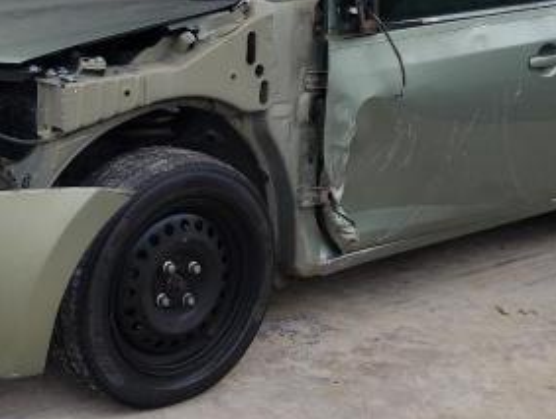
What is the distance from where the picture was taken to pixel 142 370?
115 inches

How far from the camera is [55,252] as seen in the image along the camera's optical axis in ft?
8.46

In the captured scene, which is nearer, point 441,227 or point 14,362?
point 14,362

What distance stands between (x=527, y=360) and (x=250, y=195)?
1187mm

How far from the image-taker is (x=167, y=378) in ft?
9.77

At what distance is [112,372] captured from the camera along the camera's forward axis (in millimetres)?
2821

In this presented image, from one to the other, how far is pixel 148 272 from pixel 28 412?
55 centimetres

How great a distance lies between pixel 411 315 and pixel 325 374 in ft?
2.08

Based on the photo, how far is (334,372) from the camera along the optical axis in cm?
335

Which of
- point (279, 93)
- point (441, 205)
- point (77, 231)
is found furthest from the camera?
point (441, 205)

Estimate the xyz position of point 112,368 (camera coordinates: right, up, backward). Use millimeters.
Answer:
(-445, -428, -2818)

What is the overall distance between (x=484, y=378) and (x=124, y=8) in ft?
5.29

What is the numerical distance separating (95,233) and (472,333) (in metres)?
1.62

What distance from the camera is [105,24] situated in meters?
2.83

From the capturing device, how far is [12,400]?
119 inches

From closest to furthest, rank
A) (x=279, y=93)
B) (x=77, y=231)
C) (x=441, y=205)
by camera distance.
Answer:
1. (x=77, y=231)
2. (x=279, y=93)
3. (x=441, y=205)

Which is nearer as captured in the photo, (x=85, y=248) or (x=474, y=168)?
(x=85, y=248)

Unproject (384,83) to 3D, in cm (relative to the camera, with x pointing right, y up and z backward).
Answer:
(33, 40, -331)

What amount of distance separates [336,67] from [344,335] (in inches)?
37.9

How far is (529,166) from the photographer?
3960mm

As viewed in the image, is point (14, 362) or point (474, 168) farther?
point (474, 168)

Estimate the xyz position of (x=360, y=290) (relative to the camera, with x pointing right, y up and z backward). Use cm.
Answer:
(31, -30, -406)

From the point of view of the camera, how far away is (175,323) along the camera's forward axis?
296 centimetres
